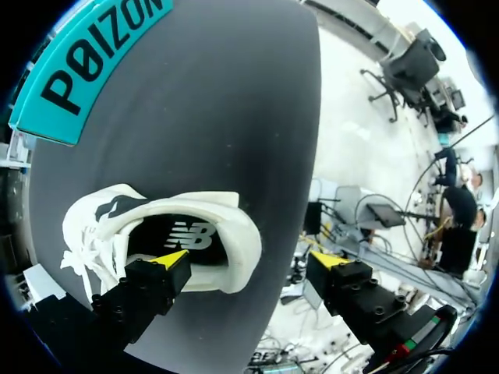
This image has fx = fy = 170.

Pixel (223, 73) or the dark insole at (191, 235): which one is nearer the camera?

dark insole at (191, 235)

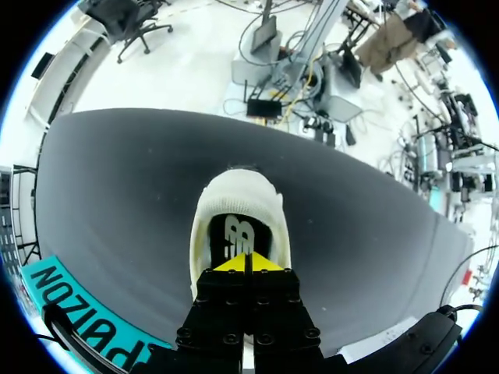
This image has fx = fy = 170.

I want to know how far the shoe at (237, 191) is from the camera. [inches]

3.9

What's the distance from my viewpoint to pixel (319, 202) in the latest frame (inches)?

7.9

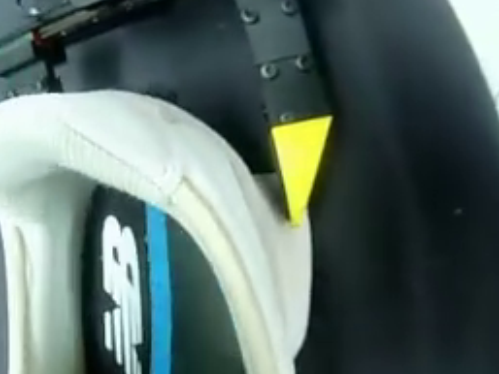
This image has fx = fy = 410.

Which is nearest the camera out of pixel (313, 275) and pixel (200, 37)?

pixel (313, 275)

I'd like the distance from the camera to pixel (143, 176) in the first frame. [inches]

7.3

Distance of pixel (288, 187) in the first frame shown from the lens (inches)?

8.5

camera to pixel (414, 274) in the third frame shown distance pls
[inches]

6.1

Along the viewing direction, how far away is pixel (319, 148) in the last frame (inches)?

5.3

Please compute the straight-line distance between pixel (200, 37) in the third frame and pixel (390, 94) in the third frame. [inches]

3.7

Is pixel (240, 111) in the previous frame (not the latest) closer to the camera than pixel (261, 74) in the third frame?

no

